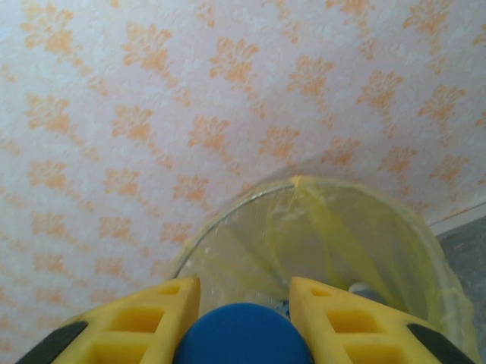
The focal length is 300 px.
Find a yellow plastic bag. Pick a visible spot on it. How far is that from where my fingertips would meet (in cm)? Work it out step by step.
Where the fingertips would meet: pixel (247, 291), depth ≈ 9.3 cm
Yellow plastic bag: pixel (336, 233), depth ≈ 33.2 cm
Ahead = object depth - fingertip depth = 33.2 - 9.3 = 23.9 cm
Right of the fingertips ≈ 10.1 cm
Down from the fingertips ≈ 2.5 cm
Distance = sqrt(ahead^2 + right^2 + down^2) = sqrt(23.9^2 + 10.1^2 + 2.5^2) = 26.1 cm
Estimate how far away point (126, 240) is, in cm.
47.9
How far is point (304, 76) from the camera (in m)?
0.35
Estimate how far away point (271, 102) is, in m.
0.37
